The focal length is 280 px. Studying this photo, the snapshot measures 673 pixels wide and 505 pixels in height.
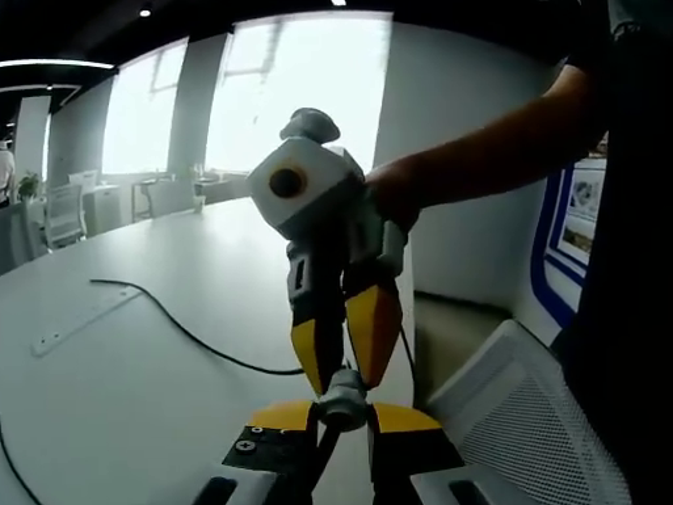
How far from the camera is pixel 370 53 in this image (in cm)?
219.2

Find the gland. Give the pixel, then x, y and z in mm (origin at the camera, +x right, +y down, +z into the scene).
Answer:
(340,400), at (1, 62, 104)

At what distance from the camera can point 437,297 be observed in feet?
8.42

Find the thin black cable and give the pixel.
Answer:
(314, 475)

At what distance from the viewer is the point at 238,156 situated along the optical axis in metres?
2.88

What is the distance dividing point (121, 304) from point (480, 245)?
2.58m

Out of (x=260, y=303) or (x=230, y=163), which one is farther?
(x=230, y=163)

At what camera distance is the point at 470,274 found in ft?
7.92

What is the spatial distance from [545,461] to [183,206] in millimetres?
1732

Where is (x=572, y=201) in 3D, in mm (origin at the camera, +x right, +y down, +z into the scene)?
(1617, -404, 1380)

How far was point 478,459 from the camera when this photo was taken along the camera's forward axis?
204mm

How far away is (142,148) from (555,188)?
4.93m

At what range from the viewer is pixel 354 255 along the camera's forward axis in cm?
16.6

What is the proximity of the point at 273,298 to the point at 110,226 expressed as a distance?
367.2cm

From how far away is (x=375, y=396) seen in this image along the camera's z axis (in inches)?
13.27

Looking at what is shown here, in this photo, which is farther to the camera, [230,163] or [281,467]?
[230,163]

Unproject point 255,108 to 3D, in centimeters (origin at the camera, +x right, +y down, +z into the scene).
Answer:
(-89.1, -160.8, 268.3)

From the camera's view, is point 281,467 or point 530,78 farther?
point 530,78

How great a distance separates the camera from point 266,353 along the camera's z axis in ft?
1.31
